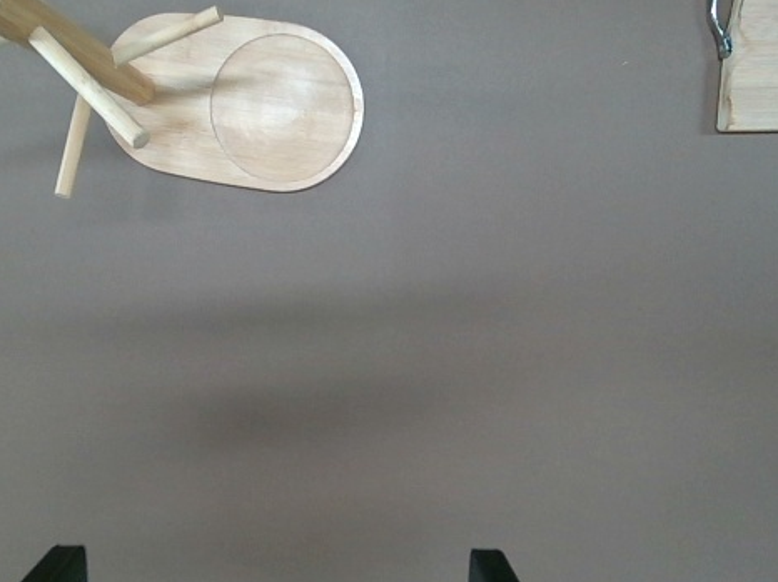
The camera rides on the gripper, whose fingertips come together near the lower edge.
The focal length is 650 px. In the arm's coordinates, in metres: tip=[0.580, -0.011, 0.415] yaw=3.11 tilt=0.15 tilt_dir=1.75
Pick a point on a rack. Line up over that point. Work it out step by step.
Rack: at (252, 100)
Where the gripper would land: (295, 275)
Offset right in the image ≈ -0.031 m
Offset up in the image ≈ 0.149 m
Image right, in the arm's axes = (cos(yaw), sin(yaw)) = (cos(3.11), sin(3.11)) = (-1.000, 0.032)
Image up, in the arm's axes = (-sin(yaw), cos(yaw)) = (-0.032, -1.000)
Move = offset right × image right + offset up × image up = -0.031 × (-1.000, 0.032) + 0.149 × (-0.032, -1.000) = (0.026, -0.150) m
Target = tip + move = (0.580, -0.011) + (0.026, -0.150) = (0.606, -0.161) m
Length of the move = √(0.026² + (-0.150)²) = 0.152 m
Lined up before moving (within 0.02 m)? 0.152 ≥ 0.02, so no
